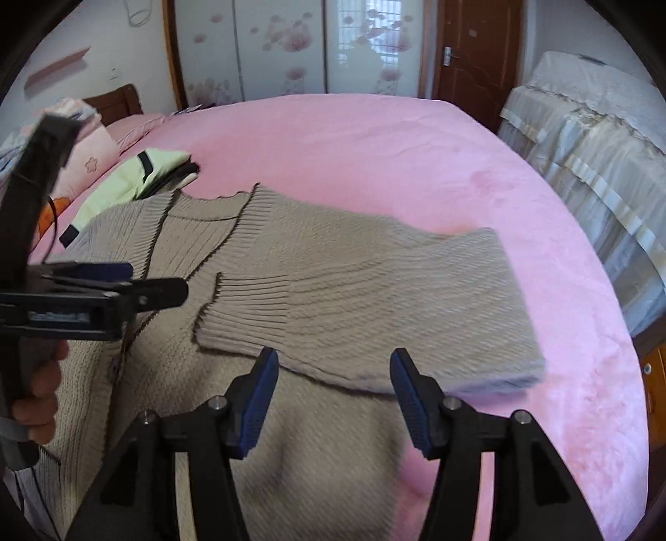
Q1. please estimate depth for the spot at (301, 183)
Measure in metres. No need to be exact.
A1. 0.37

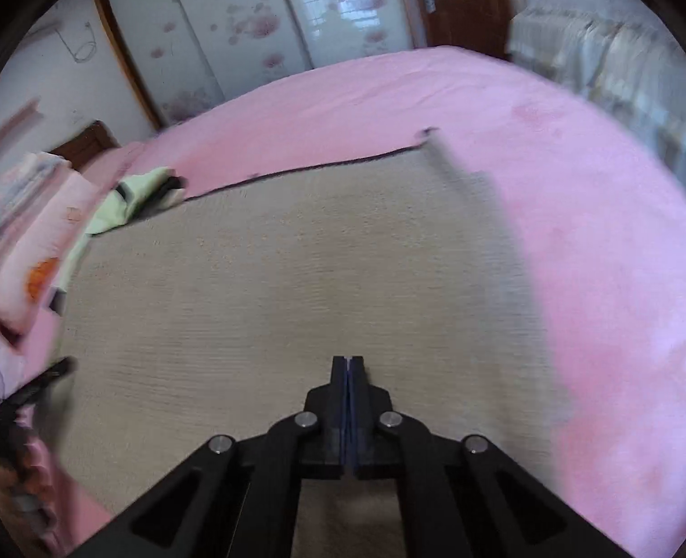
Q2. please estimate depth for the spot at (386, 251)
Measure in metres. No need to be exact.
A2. 0.17

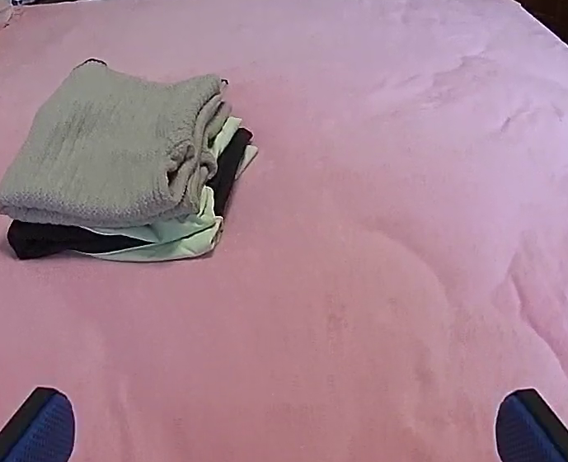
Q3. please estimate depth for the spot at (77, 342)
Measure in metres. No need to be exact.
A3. 0.48

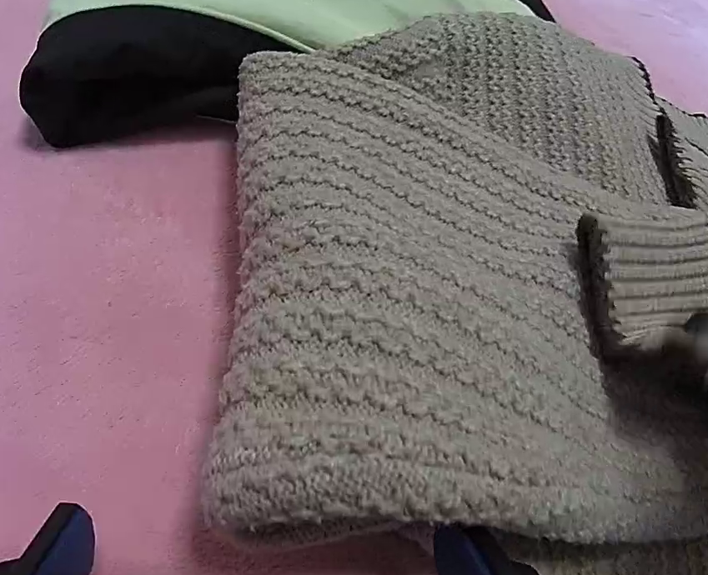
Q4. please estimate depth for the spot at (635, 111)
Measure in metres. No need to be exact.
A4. 0.24

